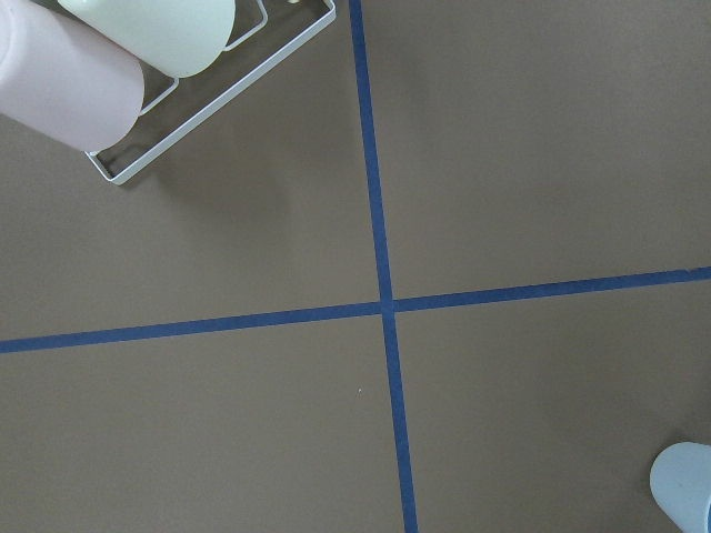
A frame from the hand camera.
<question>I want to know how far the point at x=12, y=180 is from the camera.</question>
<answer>42.0cm.</answer>
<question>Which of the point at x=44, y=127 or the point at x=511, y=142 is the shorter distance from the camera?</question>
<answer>The point at x=44, y=127.</answer>
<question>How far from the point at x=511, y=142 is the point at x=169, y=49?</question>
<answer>25.7cm.</answer>
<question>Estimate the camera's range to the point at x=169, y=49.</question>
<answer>31.2cm.</answer>
